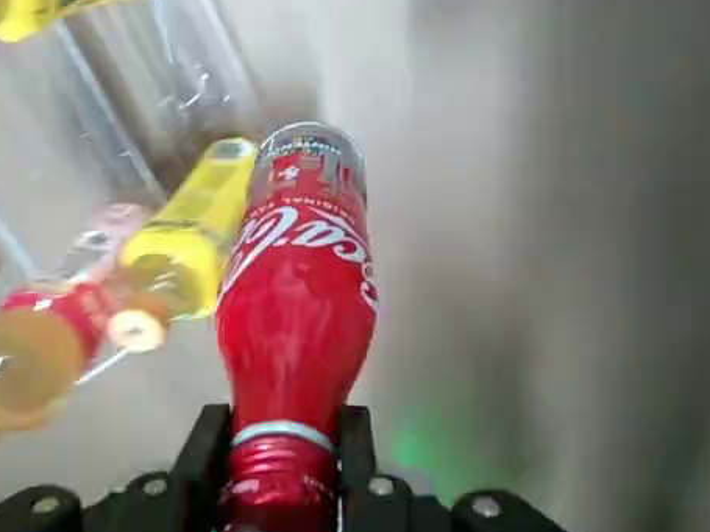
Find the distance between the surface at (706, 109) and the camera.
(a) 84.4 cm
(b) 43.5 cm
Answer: (b)
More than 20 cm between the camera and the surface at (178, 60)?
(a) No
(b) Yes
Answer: (b)
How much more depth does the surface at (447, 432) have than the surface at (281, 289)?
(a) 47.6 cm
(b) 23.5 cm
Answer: (a)
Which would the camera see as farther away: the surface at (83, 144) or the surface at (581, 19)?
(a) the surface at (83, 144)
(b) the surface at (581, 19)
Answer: (a)
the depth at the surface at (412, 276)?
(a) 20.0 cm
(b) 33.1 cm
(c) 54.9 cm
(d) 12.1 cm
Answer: (c)
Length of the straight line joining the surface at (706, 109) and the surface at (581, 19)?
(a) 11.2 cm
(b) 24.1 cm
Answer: (a)
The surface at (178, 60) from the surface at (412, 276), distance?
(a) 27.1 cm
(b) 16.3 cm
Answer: (a)
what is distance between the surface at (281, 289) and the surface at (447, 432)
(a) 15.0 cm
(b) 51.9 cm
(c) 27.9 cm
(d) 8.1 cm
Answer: (b)
